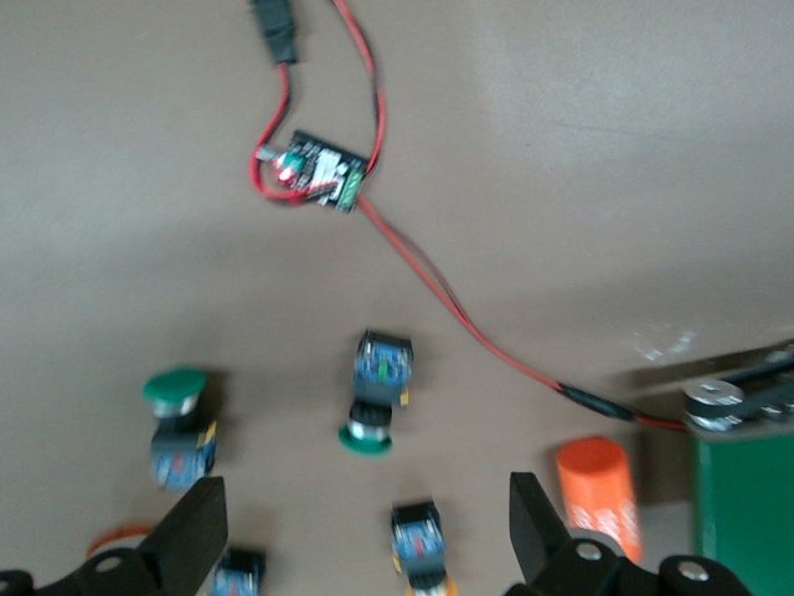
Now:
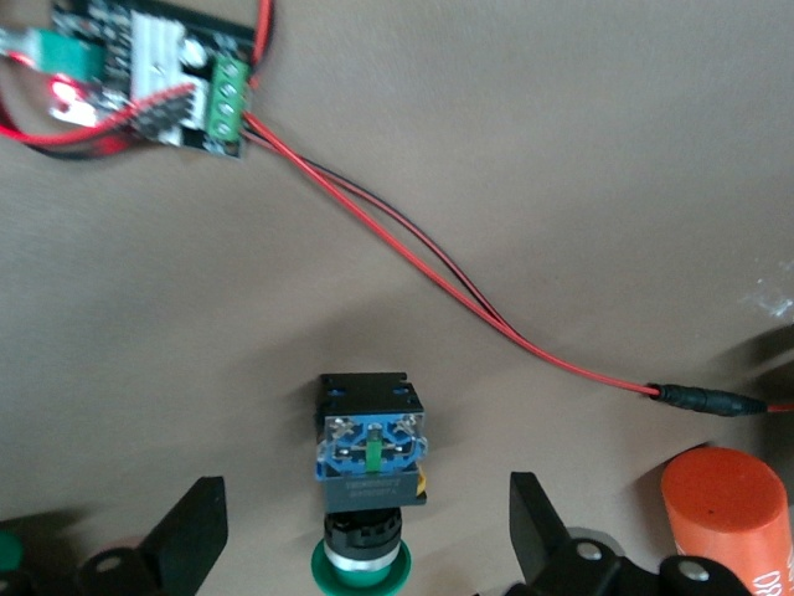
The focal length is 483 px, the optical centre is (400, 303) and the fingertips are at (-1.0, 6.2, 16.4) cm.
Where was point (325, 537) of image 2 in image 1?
[349, 415]
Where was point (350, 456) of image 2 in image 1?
[370, 369]
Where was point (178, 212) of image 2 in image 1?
[316, 234]
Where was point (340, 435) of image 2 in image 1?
[367, 357]
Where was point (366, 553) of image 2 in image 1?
[368, 426]
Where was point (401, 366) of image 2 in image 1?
[408, 335]
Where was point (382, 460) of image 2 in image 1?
[386, 377]
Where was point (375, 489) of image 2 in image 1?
[379, 392]
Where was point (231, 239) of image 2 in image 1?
[337, 250]
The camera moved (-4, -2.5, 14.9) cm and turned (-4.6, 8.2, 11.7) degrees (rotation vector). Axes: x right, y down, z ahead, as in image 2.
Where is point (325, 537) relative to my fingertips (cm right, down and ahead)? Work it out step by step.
Same point in image 1: (349, 415)
Lens distortion: small
With the camera's turn undone = (349, 415) rotated by (4.6, -8.2, -11.7) degrees = (300, 392)
Disparity in y = 392 - 537 = -145 px
Pixels from centre = 392 - 303 = 89 px
Depth = (focal length * move down - pixels from centre * move ahead) / disparity = (483 * (-2.5) - 89 * 14.9) / (-145) = (-1207.5 - 1326.1) / (-145) = -2533.6 / (-145) = 17.5 cm
Right of the camera = (x - centre x) * depth / focal length = (325 - 400) * 17.5 / 483 = -2.7 cm
Down from the camera = (y - centre y) * depth / focal length = (537 - 303) * 17.5 / 483 = 8.5 cm
From the fingertips = (right, down, depth) - fingertips = (-2.7, 8.5, 17.5) - (-1.0, 6.2, 16.4) = (-1.7, 2.3, 1.1) cm
Between the fingers? no
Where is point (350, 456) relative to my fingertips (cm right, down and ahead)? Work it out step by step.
Same point in image 1: (370, 369)
Lens distortion: small
With the camera's turn undone = (370, 369) rotated by (4.6, -8.2, -11.7) degrees = (311, 343)
Disparity in y = 343 - 456 = -113 px
Pixels from centre = 343 - 303 = 40 px
Depth = (focal length * move down - pixels from centre * move ahead) / disparity = (483 * (-2.5) - 40 * 14.9) / (-113) = (-1207.5 - 596) / (-113) = -1803.5 / (-113) = 16.0 cm
Right of the camera = (x - centre x) * depth / focal length = (350 - 400) * 16.0 / 483 = -1.7 cm
Down from the camera = (y - centre y) * depth / focal length = (456 - 303) * 16.0 / 483 = 5.1 cm
From the fingertips = (right, down, depth) - fingertips = (-1.7, 5.1, 16.0) - (-1.0, 6.2, 16.4) = (-0.7, -1.1, -0.4) cm
Between the fingers? maybe
